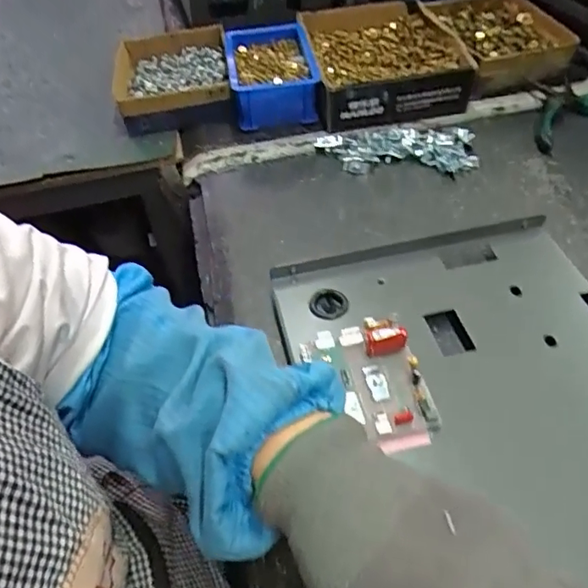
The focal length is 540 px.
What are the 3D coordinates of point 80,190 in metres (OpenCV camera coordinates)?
(-0.261, -0.127, 0.666)

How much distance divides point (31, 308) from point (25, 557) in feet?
0.371

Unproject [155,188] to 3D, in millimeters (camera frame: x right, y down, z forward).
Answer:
(-153, -117, 602)

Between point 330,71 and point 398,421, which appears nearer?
point 398,421

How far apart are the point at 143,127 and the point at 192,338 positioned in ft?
1.313

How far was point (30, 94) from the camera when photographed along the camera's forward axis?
2.638ft

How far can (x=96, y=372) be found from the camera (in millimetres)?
310

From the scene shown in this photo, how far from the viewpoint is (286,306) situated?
1.358ft

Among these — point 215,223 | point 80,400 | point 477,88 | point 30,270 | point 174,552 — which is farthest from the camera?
point 477,88

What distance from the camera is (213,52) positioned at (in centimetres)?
71.2

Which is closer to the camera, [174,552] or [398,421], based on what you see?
[398,421]

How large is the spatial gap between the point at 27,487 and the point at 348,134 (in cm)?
45.4

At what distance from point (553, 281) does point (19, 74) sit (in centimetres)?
79.5

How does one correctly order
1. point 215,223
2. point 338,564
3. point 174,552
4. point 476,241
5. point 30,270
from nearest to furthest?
1. point 338,564
2. point 30,270
3. point 174,552
4. point 476,241
5. point 215,223

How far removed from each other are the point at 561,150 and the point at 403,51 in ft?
0.663

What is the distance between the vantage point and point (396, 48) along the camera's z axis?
0.608 metres

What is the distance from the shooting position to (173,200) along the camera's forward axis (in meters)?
0.587

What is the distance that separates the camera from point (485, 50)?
0.616 metres

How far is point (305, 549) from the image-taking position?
0.220 metres

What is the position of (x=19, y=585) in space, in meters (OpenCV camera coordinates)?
(-0.100, 0.106, 0.198)

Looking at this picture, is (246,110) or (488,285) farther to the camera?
(246,110)

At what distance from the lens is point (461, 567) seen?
0.661 ft
